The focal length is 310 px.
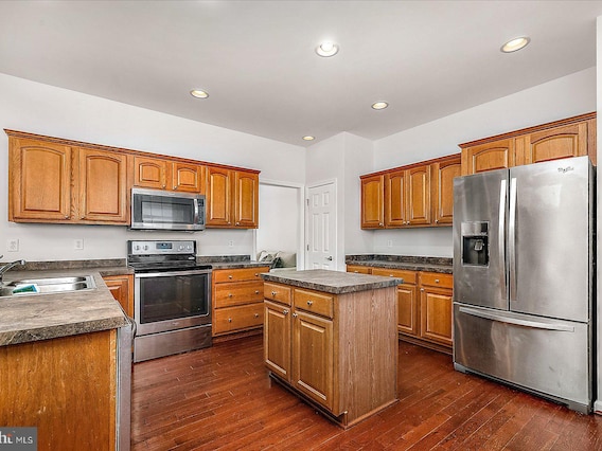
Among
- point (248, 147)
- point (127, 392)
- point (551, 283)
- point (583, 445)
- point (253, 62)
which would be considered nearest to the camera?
point (127, 392)

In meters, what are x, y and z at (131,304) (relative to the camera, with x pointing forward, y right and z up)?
(3.15, -1.70, -0.79)

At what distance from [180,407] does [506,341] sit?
2612mm

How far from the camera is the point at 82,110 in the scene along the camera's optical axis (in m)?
3.41

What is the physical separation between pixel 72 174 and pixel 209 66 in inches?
67.7

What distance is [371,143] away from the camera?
16.5ft

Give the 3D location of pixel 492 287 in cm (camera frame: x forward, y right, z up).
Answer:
(265, 164, -53)

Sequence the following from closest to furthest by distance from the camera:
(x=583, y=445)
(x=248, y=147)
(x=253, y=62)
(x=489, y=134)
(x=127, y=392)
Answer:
(x=127, y=392), (x=583, y=445), (x=253, y=62), (x=489, y=134), (x=248, y=147)

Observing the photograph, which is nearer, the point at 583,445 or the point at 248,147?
the point at 583,445

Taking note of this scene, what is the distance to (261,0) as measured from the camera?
2.04m

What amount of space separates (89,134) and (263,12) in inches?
98.5

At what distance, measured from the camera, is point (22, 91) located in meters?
3.11

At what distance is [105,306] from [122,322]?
0.87ft

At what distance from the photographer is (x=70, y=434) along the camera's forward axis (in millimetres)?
1108

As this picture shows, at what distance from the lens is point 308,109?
12.4ft

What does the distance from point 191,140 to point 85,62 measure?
1.48 metres

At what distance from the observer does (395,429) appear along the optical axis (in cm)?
202

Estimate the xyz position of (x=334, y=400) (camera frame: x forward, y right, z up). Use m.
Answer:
(2.01, 0.22, -1.13)

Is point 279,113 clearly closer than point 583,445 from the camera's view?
No

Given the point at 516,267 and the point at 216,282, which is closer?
the point at 516,267

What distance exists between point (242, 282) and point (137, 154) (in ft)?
6.23

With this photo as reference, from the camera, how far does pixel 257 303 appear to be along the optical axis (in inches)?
158

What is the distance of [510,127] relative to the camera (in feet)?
11.2
